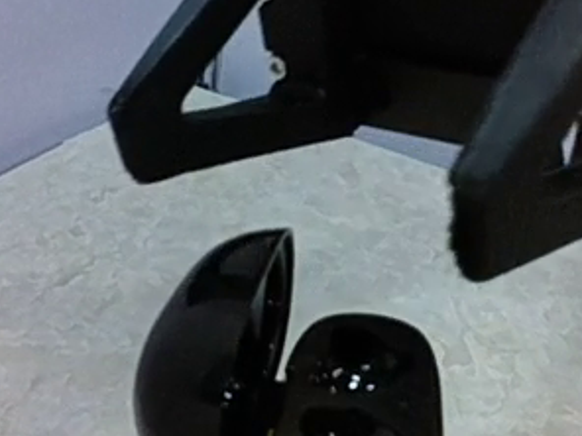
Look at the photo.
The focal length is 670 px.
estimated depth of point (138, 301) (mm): 559
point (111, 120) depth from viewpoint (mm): 111
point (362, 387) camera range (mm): 85
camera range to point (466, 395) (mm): 507
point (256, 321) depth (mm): 86
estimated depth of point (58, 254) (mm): 595
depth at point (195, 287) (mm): 88
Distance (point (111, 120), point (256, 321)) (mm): 47
